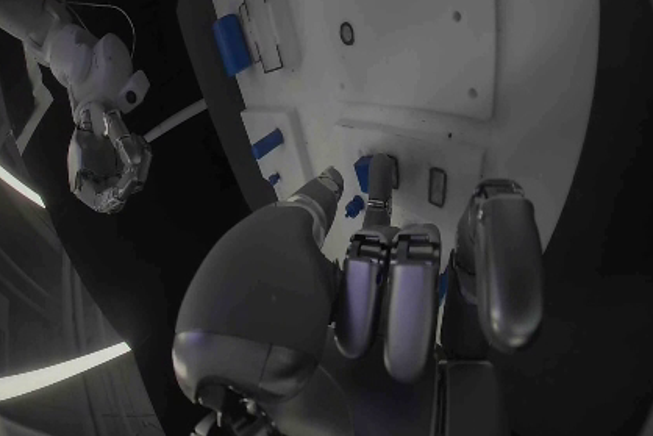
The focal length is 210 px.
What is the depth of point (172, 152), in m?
0.951
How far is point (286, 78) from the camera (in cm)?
20.0
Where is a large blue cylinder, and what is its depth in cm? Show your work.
Location: (230, 38)
Edge pixels: (223, 17), (241, 71)
Size in the image = √((241 − 223)² + (71 − 17)²) = 57 px
Actual size ≈ 5.8 cm
Depth = focal length × actual size / size in the image = 210 × 5.8 / 57 = 21.4 cm
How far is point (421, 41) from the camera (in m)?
0.089
